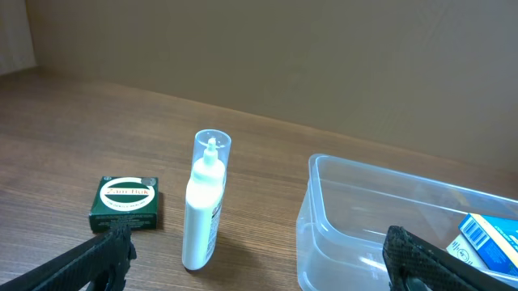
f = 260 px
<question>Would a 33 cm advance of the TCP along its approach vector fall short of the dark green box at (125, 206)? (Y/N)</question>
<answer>N</answer>
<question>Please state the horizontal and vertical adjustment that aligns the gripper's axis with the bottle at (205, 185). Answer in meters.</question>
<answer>To center the bottle at (205, 185) on the tool axis, the gripper moves 0.042 m to the left and 0.049 m down.</answer>
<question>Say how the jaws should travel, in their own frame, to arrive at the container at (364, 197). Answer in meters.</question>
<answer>The fingertips will meet the container at (364, 197) after a gripper-frame move of 0.132 m to the right, 0.130 m down and 0.196 m forward.</answer>
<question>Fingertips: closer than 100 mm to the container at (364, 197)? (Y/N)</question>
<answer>N</answer>
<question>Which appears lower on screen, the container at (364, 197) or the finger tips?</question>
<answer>In the frame, the finger tips appear lower than the container at (364, 197).</answer>
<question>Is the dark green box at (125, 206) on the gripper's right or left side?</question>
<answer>The dark green box at (125, 206)? left.</answer>
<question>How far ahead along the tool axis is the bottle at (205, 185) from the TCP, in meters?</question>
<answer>About 0.105 m, forward only.</answer>
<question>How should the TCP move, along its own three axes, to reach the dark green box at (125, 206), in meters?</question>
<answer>Move the gripper 0.141 m to the left, 0.106 m down and 0.148 m forward.</answer>
